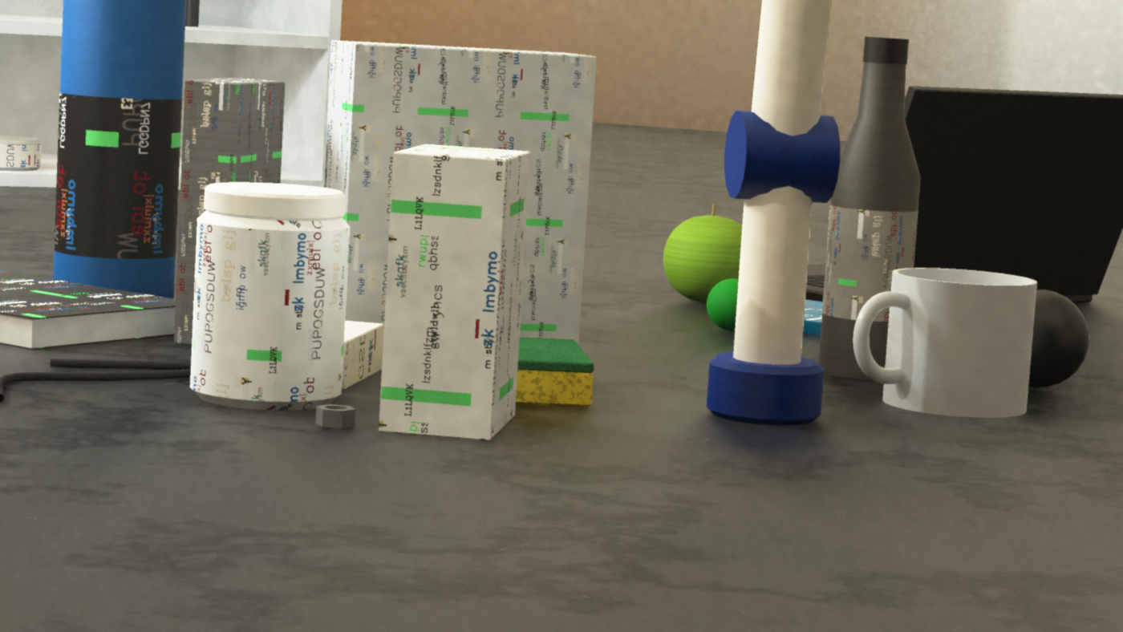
measured depth of the jar at 269,296 = 1.45 m
the laptop at 1015,185 vs the mug at 953,342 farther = The laptop
est. distance the bottle at 869,210 to the jar at 269,296 = 0.47 m
